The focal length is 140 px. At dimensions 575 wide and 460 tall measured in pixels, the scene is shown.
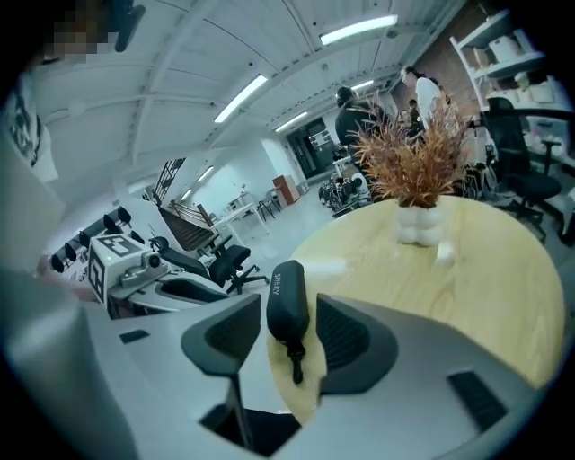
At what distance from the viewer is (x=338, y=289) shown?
0.225 metres

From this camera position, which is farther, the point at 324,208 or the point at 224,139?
the point at 224,139

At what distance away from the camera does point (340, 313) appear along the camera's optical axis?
0.069 m

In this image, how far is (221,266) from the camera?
1.272 meters

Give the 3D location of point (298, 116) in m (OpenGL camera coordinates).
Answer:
(0.343, 3.219, -3.313)

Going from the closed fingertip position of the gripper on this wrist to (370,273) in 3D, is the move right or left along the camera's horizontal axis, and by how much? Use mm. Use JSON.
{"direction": "right", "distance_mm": 160}

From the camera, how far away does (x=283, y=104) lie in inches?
119.84

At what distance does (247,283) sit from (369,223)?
1.613 meters

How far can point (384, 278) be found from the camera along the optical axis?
0.195 metres

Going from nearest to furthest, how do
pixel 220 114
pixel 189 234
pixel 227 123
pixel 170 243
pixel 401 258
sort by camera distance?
pixel 401 258, pixel 220 114, pixel 227 123, pixel 170 243, pixel 189 234

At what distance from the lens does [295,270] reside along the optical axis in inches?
9.62

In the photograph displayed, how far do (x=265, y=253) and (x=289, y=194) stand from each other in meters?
2.583

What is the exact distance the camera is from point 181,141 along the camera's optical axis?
2.360m

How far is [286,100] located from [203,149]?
8.501ft

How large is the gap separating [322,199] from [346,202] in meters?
0.779

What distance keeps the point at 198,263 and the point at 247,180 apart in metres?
3.830

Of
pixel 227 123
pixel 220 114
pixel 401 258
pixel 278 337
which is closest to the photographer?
pixel 278 337

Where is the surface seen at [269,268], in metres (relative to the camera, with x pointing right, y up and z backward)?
(-0.226, -0.557, -1.734)

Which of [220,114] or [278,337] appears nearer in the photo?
[278,337]

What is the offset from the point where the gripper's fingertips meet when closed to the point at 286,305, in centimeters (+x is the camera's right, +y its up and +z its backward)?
(0.6, -6.4, -7.4)

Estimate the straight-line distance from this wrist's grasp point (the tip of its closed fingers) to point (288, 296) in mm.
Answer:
104

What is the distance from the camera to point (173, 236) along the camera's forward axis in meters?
3.589

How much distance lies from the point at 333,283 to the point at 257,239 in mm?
2735

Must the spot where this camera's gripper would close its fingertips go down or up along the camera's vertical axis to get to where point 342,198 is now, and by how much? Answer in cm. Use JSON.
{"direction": "up", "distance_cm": 48.8}

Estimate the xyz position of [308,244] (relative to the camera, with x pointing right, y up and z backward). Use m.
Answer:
(0.065, -0.057, -0.402)

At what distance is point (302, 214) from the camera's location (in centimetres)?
301.3

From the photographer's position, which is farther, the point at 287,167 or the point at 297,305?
the point at 287,167
